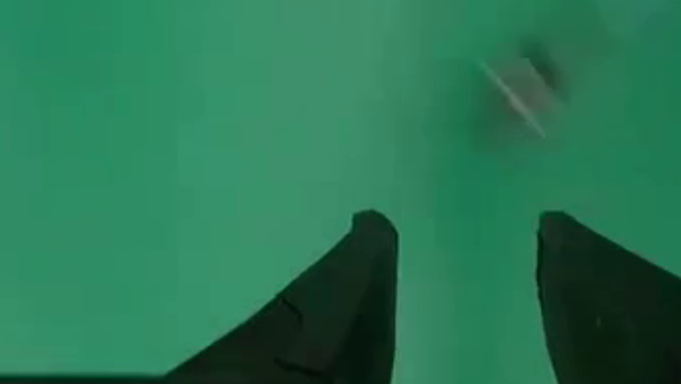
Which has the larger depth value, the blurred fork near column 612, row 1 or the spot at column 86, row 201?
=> the spot at column 86, row 201
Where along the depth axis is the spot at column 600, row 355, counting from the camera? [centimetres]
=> about 7.9 centimetres
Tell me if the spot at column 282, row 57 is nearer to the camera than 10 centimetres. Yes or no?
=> no
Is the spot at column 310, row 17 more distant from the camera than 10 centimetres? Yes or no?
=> yes
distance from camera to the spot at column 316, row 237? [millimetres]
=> about 302 millimetres
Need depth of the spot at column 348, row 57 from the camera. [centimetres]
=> about 28.8 centimetres
